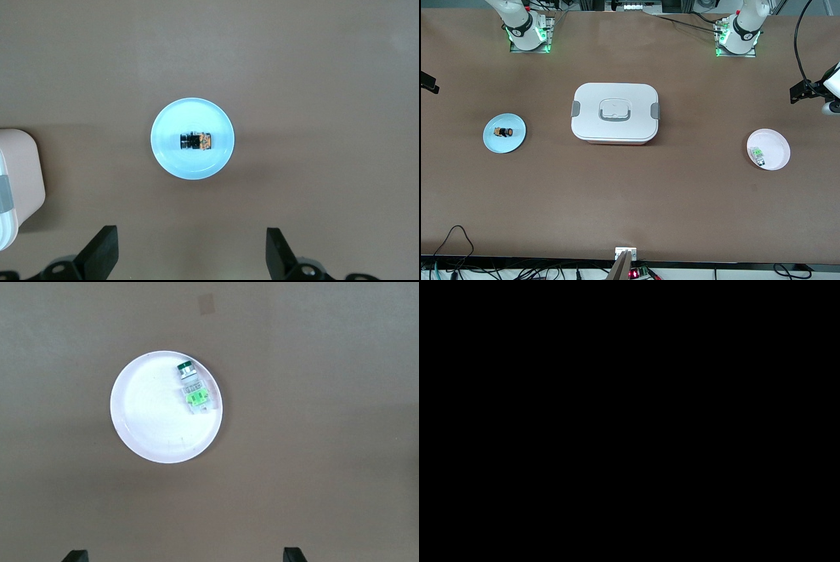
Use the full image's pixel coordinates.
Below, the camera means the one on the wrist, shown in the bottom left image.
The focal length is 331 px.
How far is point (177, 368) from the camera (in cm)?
51.4
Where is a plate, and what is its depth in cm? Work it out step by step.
Pixel: (148, 415)
Edges: (109, 407), (222, 407)
Apparent size = 222 - 109 = 113 px
Physical size: about 18.7 cm
Distance from the camera = focal length * physical size / apparent size = 331 * 18.7 / 113 = 54.8 cm
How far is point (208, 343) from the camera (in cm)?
52.8
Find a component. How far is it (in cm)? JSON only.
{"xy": [193, 389], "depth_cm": 52.0}
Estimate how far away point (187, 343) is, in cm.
53.0
